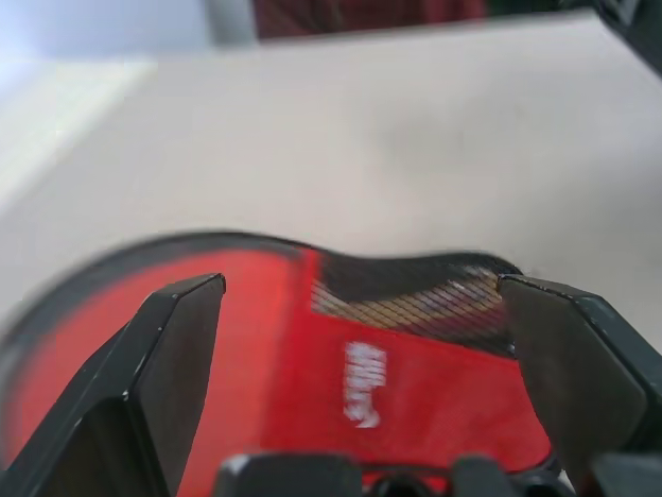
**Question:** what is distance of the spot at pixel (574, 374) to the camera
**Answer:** 2.9 in.

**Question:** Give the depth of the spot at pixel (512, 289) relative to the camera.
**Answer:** I'd say 3.9 in.

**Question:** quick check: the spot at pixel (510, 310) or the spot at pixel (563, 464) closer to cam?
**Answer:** That's the spot at pixel (563, 464).

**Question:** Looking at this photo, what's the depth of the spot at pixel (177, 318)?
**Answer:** It's 2.9 in away.

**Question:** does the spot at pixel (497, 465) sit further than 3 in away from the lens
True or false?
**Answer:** false

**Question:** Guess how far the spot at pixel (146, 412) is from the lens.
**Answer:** Somewhere near 2.4 in.

